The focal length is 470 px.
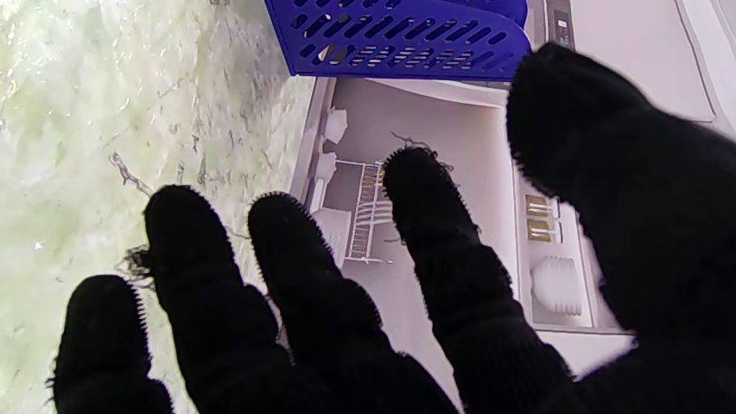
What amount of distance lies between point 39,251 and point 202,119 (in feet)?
0.591

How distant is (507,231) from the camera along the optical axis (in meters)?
0.770

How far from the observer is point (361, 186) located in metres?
0.841

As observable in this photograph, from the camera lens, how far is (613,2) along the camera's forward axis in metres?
1.157

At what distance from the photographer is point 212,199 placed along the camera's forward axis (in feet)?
1.406

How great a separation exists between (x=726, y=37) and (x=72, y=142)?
4.599 ft

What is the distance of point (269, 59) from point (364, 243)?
33.8 cm

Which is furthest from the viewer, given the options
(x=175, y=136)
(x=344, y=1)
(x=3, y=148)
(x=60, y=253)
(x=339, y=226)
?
(x=339, y=226)

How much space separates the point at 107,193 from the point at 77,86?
0.207 ft

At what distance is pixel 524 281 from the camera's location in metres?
0.711

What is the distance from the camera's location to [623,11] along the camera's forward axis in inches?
44.65

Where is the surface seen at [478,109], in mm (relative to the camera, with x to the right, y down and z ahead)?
(230, -202, 949)

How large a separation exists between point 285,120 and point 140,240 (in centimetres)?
31.5

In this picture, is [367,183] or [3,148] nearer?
[3,148]

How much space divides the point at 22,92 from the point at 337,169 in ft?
2.124

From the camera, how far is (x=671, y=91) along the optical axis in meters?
0.977

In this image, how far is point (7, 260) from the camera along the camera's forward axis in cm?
23.2

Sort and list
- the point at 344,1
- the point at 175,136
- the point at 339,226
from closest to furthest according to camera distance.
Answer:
the point at 175,136, the point at 344,1, the point at 339,226

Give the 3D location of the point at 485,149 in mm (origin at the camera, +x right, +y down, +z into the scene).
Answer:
(226, -109, 880)

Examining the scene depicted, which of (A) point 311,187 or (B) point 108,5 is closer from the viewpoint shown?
(B) point 108,5

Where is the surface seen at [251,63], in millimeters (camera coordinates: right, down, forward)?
(-118, -149, 497)

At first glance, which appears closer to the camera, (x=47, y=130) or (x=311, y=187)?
(x=47, y=130)

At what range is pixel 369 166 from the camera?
86.7 cm
